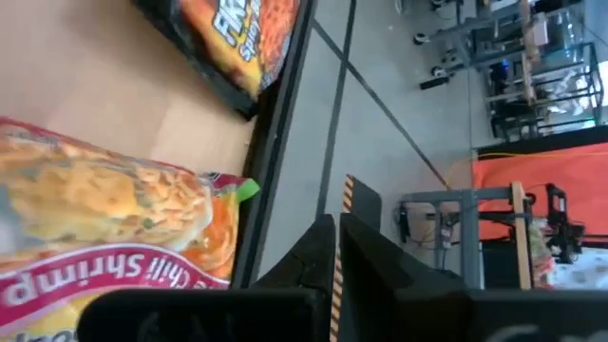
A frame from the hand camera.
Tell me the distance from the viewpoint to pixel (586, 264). 3.55 m
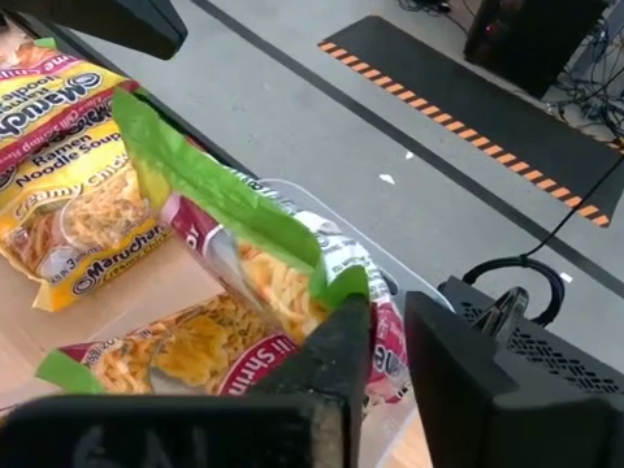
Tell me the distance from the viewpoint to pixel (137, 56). 1.71 m
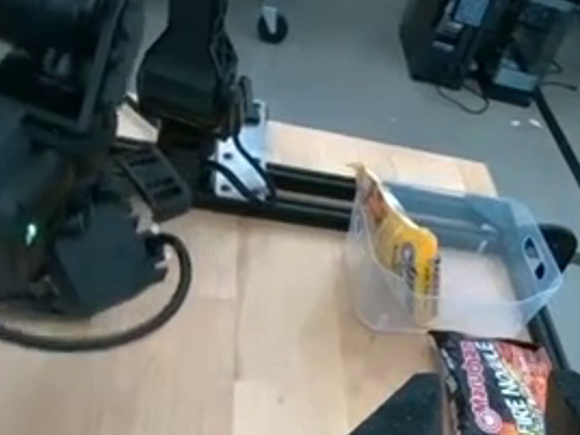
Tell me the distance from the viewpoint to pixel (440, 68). 2.96 m
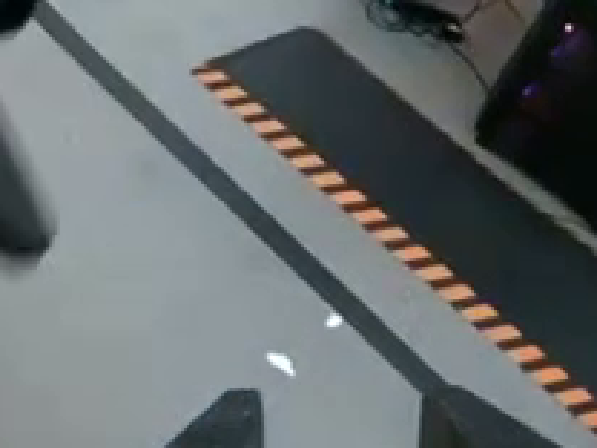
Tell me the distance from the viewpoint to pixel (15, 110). 1.90 m
